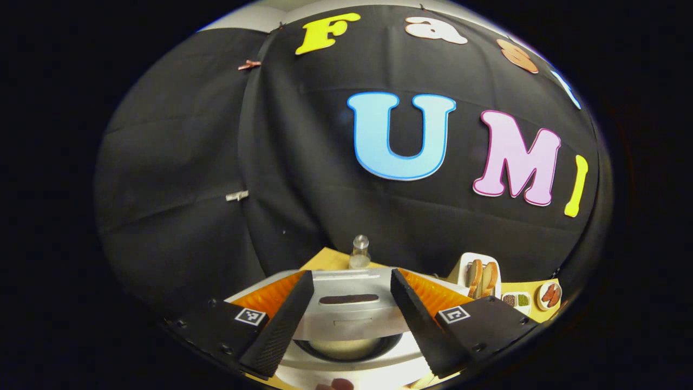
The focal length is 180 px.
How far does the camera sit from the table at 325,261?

~60.6 cm

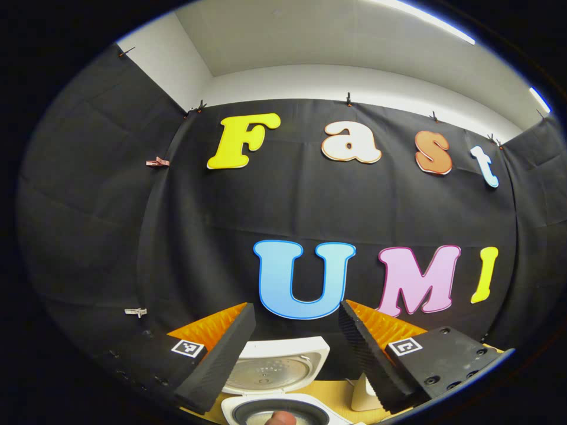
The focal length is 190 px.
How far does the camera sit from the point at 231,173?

~69.0 cm

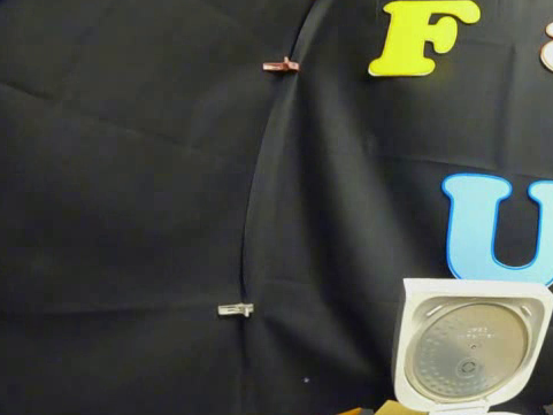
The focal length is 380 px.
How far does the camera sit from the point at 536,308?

~40.8 cm

